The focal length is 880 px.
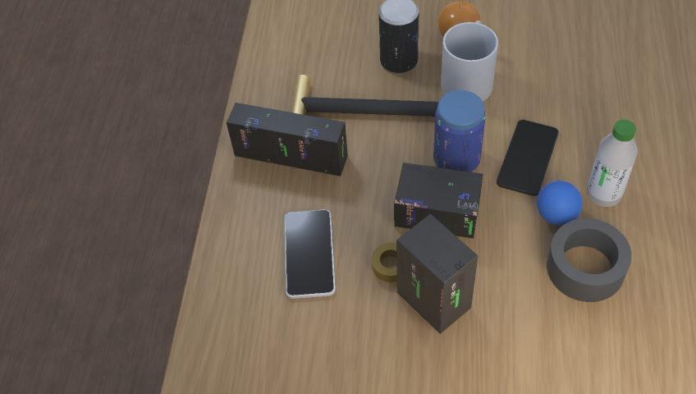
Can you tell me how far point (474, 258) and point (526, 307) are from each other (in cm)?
16.7

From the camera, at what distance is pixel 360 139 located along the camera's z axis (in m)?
1.456

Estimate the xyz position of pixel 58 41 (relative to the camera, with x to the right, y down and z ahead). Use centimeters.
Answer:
(-85.7, -46.1, 262.2)

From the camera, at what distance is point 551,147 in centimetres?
141.6

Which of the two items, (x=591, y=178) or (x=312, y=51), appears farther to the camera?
(x=312, y=51)

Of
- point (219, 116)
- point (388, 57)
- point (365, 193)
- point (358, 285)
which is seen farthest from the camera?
point (219, 116)

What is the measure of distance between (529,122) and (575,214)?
21.1 cm

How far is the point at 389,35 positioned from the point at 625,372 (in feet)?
2.123

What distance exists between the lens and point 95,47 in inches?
102.37

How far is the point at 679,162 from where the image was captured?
1.397m

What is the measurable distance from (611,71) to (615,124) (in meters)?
0.300

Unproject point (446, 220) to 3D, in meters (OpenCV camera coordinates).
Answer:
(0.145, 0.035, 1.310)

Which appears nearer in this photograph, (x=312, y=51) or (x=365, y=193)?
(x=365, y=193)

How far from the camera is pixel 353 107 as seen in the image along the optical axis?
57.86 inches

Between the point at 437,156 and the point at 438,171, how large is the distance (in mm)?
65

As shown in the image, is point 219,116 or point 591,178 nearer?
point 591,178

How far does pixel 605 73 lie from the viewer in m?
1.512

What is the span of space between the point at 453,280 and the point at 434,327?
0.420 feet

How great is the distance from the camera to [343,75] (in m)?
1.541

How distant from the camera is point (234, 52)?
2.559 m

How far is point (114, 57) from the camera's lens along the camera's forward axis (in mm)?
2573

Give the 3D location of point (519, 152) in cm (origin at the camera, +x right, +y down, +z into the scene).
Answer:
(27.3, -7.1, 141.4)

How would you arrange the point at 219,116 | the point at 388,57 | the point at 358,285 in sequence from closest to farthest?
the point at 358,285 → the point at 388,57 → the point at 219,116
